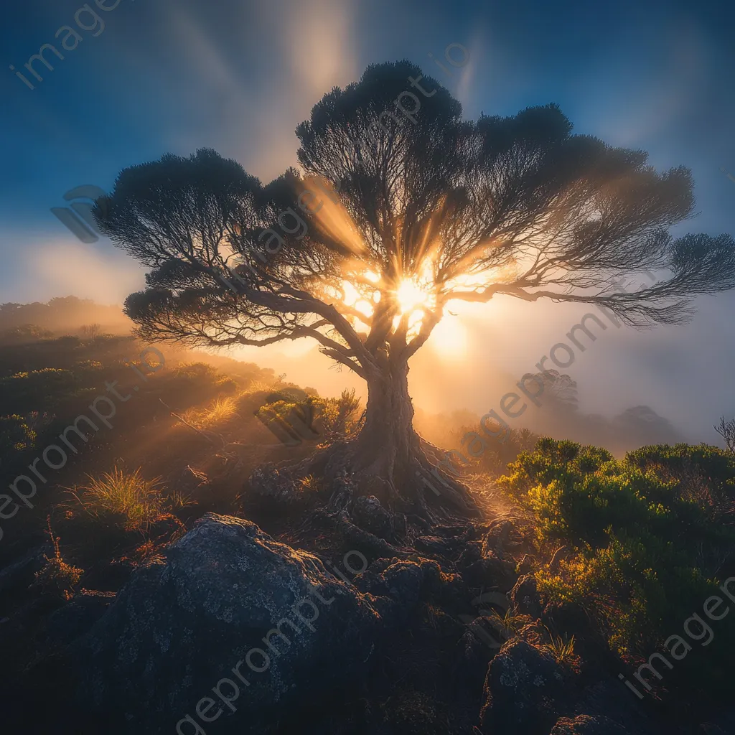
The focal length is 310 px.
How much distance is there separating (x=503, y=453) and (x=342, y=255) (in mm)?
10897

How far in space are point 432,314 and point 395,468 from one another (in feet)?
14.3

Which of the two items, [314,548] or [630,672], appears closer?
[630,672]

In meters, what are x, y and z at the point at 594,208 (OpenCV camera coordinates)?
(5.53, -3.87, 7.59)

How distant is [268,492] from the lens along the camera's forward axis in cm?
651

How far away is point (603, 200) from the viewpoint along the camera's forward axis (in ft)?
24.7

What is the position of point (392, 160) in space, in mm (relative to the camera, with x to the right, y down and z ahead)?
(538, -4502, 6777)

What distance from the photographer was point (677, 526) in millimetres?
4820

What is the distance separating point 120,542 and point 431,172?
29.6 ft

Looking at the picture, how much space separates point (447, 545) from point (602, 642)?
9.38 ft

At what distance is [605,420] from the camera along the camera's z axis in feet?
147

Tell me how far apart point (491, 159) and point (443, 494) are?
8.14 metres

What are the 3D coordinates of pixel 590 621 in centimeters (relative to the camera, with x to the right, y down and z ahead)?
(259, 295, 362)

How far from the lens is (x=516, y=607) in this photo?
4117mm

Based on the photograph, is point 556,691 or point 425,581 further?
point 425,581

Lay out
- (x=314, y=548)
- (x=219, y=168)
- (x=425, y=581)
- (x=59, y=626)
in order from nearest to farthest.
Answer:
(x=59, y=626)
(x=425, y=581)
(x=314, y=548)
(x=219, y=168)

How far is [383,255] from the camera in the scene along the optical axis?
24.7 feet

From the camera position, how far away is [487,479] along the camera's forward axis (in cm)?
1130

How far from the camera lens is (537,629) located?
3.57 metres

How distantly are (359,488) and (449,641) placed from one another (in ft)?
12.9

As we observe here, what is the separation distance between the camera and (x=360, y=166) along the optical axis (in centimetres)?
678

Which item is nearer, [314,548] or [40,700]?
[40,700]

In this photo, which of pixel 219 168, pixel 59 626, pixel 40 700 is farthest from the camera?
pixel 219 168
